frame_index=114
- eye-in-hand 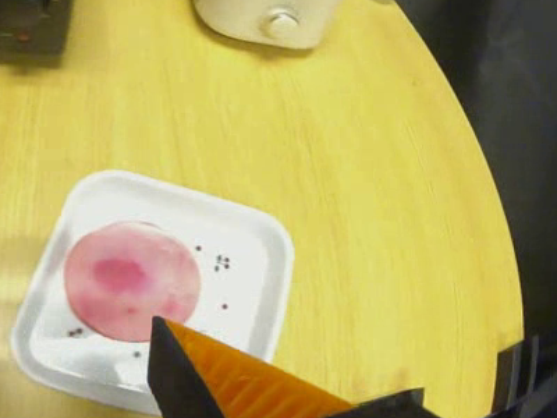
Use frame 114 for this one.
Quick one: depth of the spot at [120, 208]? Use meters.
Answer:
0.270 m
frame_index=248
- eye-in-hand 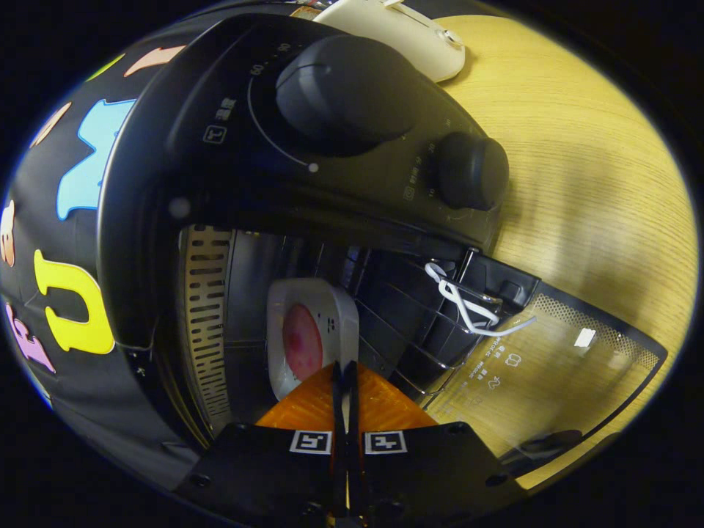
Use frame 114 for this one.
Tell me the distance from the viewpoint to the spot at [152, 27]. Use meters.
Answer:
0.364 m
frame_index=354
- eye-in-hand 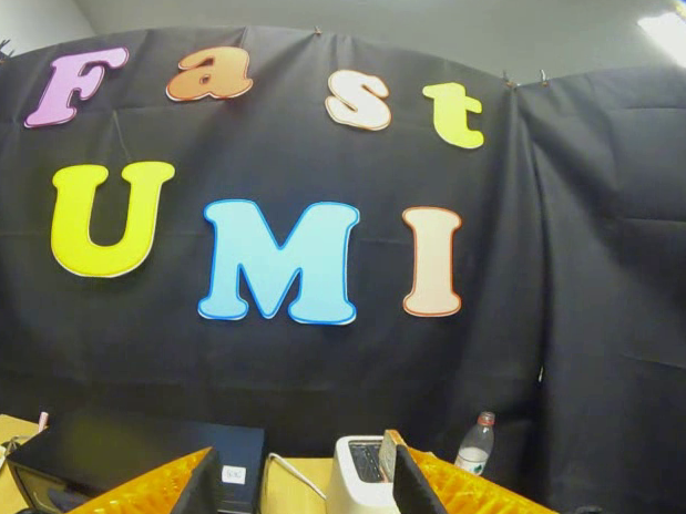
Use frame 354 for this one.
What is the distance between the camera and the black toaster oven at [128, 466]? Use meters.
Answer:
0.275 m
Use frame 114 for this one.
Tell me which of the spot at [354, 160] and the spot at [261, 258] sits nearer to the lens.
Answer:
the spot at [261, 258]
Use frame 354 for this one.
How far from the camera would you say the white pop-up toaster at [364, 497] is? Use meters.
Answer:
0.347 m
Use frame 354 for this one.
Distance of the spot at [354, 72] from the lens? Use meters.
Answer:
0.879 m
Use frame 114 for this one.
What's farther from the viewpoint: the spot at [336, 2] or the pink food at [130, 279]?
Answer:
the spot at [336, 2]
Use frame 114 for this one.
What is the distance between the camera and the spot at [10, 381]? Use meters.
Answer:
0.187 m
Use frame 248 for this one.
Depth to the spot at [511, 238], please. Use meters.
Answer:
0.132 m
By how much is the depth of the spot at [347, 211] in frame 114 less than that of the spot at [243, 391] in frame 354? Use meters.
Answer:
0.370 m
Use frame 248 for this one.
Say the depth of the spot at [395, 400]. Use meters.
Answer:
0.094 m
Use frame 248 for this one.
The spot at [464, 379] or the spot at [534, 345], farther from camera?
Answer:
the spot at [464, 379]
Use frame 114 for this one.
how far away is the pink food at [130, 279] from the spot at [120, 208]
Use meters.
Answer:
0.056 m
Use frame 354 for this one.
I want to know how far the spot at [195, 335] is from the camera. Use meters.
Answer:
0.720 m
